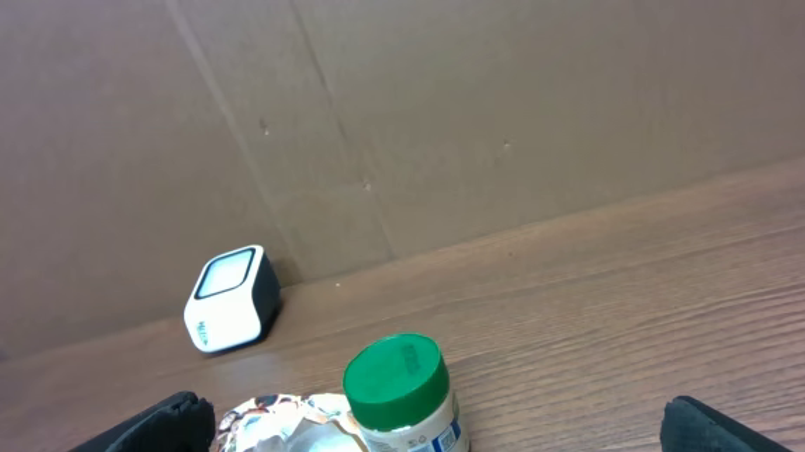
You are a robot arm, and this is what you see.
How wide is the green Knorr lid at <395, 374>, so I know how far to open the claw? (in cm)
About 6.2 centimetres.

